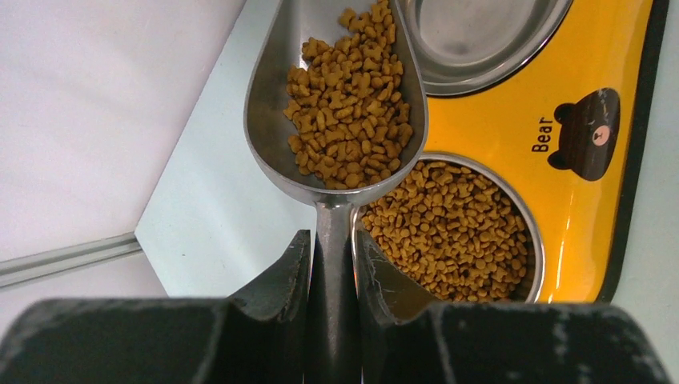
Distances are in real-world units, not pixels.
the spot at pixel column 436, row 240 ↔ the spot at pixel column 293, row 307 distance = 191 millimeters.
nearer to lens (the spot at pixel column 293, row 307 / the spot at pixel column 436, row 240) = The spot at pixel column 293, row 307.
real distance the spot at pixel column 129, row 102 to the spot at pixel column 629, row 62 = 445 millimeters.
distance from the spot at pixel column 462, row 170 to the spot at pixel column 138, row 196 = 492 millimeters.
